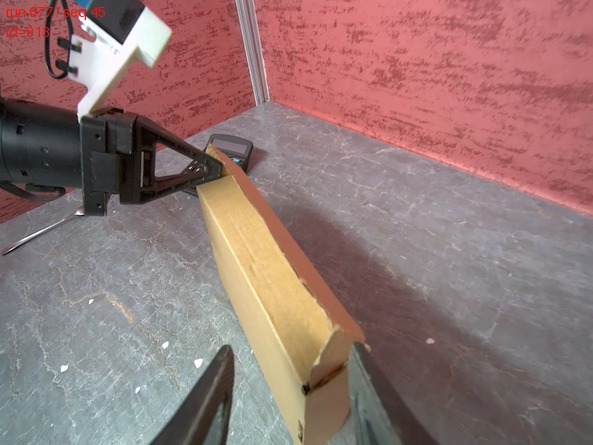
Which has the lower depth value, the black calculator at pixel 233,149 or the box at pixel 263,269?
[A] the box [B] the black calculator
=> [A]
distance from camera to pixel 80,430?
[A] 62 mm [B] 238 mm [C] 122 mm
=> [B]
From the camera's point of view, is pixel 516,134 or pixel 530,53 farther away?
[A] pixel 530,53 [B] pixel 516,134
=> [B]
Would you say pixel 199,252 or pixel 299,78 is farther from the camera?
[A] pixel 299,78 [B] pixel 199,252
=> [A]
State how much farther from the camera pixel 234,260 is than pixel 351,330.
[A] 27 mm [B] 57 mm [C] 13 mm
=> [B]
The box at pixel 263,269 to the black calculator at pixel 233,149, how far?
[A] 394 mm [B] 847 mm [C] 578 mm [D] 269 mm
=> [A]
